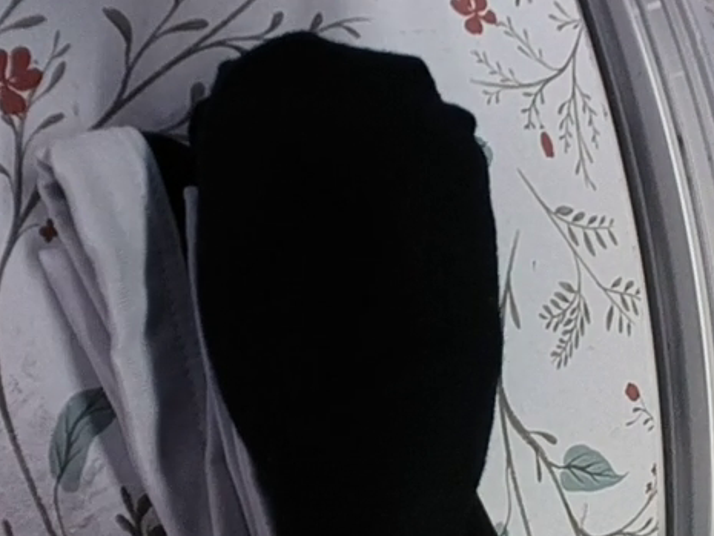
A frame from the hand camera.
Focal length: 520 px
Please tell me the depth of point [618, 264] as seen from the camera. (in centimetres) About 16.0 cm.
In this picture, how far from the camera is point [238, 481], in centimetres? About 8.6 cm.
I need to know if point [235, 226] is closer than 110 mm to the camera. Yes.
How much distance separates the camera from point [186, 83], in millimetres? About 105 mm.
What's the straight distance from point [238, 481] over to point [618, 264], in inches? About 5.4 in.
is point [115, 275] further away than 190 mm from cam No.
